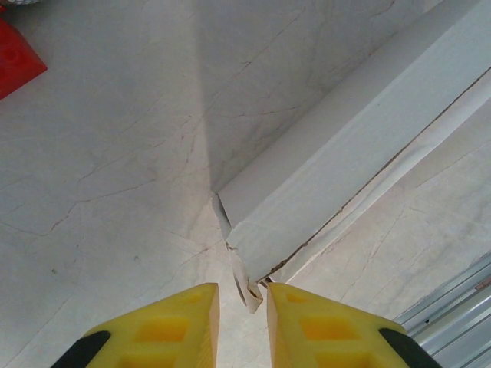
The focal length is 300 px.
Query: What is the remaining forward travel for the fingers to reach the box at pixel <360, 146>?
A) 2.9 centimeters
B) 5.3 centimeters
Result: B
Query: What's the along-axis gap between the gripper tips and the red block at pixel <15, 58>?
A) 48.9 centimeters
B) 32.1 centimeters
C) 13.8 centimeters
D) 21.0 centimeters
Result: C
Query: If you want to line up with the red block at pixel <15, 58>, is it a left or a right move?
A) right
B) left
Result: B
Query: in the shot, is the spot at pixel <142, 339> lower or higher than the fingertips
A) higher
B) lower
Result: B
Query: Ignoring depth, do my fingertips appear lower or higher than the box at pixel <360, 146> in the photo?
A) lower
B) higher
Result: A
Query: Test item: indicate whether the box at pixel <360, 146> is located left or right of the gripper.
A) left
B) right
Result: B
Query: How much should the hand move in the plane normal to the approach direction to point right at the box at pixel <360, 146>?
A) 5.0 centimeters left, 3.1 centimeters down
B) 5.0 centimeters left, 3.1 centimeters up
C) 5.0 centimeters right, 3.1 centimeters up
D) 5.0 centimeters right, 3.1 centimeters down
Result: C
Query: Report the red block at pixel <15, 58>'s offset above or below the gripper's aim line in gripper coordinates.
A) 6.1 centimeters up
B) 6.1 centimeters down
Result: A
